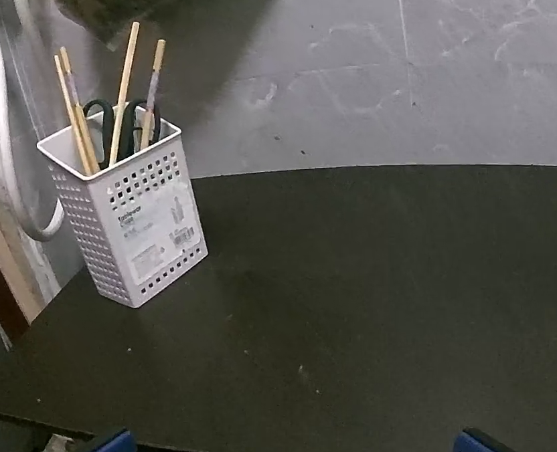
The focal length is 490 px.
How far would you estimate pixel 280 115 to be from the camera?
68.6cm

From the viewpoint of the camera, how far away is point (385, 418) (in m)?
0.30

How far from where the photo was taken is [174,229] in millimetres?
490

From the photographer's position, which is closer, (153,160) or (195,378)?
(195,378)

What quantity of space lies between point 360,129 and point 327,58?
0.352ft

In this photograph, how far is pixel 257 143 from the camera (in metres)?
0.72

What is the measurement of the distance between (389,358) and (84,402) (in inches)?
9.72

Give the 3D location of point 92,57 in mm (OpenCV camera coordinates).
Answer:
(-287, -272, 712)

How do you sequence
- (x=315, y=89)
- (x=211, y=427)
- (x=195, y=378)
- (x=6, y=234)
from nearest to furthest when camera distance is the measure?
(x=211, y=427), (x=195, y=378), (x=315, y=89), (x=6, y=234)

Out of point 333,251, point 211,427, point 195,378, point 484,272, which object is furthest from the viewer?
point 333,251

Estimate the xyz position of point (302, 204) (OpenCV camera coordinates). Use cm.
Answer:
(2.9, -2.7, 60.8)

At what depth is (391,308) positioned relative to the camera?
0.40 m

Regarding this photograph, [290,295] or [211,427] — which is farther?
[290,295]

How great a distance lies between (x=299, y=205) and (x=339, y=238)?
0.324ft

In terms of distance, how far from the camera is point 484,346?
13.44 inches

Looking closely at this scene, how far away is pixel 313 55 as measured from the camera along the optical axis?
0.63 m

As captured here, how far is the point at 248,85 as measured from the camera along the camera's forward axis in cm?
67.7

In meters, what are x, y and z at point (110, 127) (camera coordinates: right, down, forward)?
(-0.161, -0.099, 0.458)

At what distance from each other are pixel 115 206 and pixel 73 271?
0.53 meters

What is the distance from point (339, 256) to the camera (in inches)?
19.22

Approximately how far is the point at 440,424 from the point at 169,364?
220mm

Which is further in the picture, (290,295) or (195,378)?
(290,295)

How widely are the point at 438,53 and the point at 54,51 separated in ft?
1.90
